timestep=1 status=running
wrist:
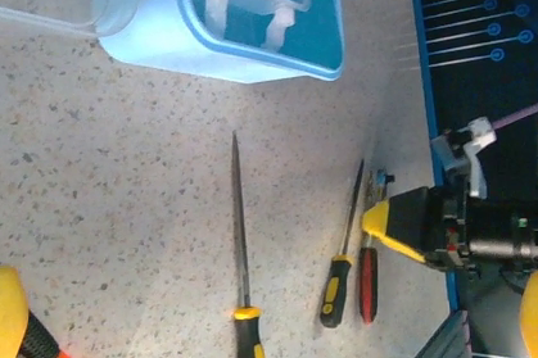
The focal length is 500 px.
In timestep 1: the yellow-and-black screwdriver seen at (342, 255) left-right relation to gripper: Right
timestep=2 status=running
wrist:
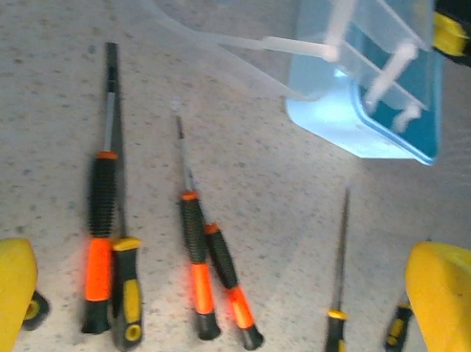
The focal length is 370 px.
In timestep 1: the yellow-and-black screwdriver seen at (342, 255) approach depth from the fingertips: 25.7cm
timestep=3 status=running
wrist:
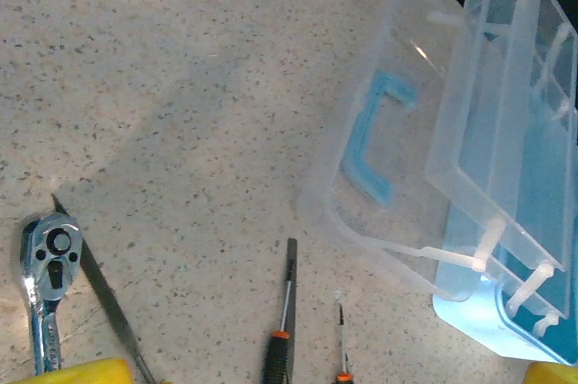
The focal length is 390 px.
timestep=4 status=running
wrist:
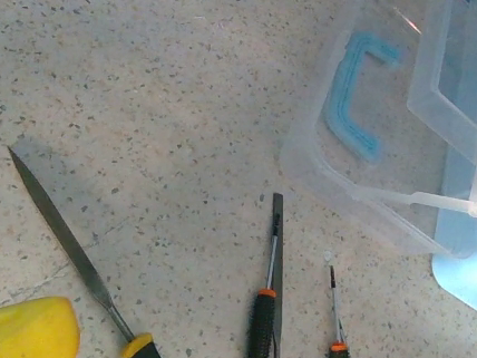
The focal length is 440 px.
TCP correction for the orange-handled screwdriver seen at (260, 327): Left by 1.8cm, then down by 12.5cm
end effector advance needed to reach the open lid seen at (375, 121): 29.3cm
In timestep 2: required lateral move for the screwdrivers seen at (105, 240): Left
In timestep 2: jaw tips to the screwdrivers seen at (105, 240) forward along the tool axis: 8.2cm
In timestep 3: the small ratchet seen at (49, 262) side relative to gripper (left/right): Left
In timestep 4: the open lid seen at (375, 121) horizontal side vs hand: Right
